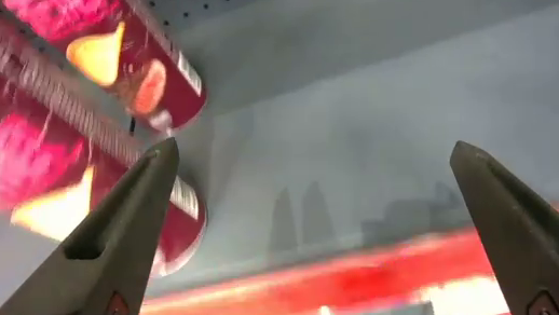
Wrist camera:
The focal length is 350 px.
(1) how far away is the point at <68, 23> from the camera in this shot
a: 22.7 centimetres
b: 46.4 centimetres
c: 94.8 centimetres
d: 11.1 centimetres
Solution: a
(2) Give me the direct distance from the point at <68, 23> to the point at <509, 271>.
a: 12.1 centimetres
b: 5.6 centimetres
c: 26.2 centimetres
d: 56.7 centimetres
Solution: c
(3) Find out if the point at <509, 149> is farther than 10 centimetres from the camera
a: No
b: Yes
Solution: b
(4) What's the spatial distance between the point at <509, 149> and the point at <131, 224>?
a: 20.5 centimetres
b: 6.5 centimetres
c: 11.5 centimetres
Solution: a
(5) Let me check the distance from the point at <147, 247> to the point at <407, 95>.
a: 5.6 centimetres
b: 10.8 centimetres
c: 20.7 centimetres
Solution: c
